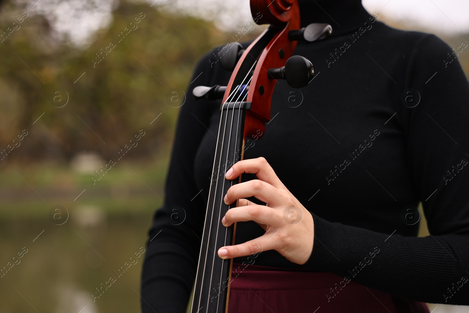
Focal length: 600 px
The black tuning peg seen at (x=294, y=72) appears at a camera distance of 76.2 cm.
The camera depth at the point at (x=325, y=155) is 84.6 cm.
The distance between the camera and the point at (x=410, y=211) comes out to 85.9 cm.
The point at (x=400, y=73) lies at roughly 85.9 cm from the camera.
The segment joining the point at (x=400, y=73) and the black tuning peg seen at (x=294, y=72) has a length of 18.8 cm.
